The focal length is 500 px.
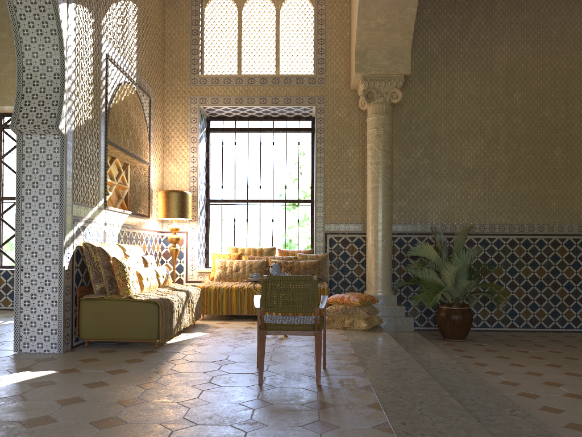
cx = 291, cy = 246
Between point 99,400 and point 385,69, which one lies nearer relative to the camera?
point 99,400

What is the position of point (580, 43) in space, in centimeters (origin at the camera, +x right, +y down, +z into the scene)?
(685, -480, 1190)

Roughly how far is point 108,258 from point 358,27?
7.03m

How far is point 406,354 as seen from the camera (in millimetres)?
7279

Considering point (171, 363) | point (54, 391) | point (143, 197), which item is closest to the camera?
point (54, 391)

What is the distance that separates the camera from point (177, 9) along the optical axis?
12.2 m

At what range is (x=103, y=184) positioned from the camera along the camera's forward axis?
858 centimetres

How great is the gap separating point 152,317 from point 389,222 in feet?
19.1

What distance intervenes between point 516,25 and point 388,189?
517 cm

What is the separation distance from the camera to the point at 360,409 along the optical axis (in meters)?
4.70

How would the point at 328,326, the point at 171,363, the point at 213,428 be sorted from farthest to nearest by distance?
the point at 328,326 > the point at 171,363 > the point at 213,428

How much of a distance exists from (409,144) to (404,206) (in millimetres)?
1468

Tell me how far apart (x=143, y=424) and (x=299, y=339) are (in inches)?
173

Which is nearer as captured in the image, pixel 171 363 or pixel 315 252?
pixel 171 363

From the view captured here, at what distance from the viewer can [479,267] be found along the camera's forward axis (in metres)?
11.9

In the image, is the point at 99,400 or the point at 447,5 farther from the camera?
the point at 447,5

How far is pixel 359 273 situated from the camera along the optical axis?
12.0 m

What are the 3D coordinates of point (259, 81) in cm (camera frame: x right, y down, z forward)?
(-76, -397, 1211)

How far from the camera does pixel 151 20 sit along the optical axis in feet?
36.6

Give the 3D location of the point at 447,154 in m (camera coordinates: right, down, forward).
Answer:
(3.71, -2.19, 11.95)

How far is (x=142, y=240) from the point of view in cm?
1065

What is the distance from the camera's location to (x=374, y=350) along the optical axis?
7.54 m

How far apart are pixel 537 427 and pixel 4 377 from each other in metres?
5.71
